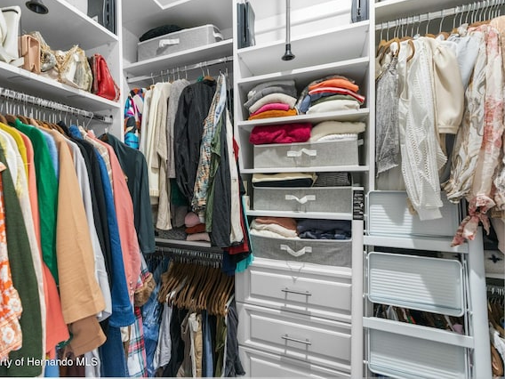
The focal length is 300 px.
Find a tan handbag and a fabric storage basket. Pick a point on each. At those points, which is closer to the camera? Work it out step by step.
Tan handbag: pixel (30, 53), depth ≈ 116.5 cm
Fabric storage basket: pixel (308, 154), depth ≈ 145.1 cm
Comparison: 116.5 < 145.1
Answer: tan handbag
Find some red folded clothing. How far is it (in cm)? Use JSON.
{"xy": [280, 133], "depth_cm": 150.3}
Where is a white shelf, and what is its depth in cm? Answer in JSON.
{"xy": [308, 118], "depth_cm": 143.9}
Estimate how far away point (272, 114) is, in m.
1.501
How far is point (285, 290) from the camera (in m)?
1.470
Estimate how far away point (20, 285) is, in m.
0.882
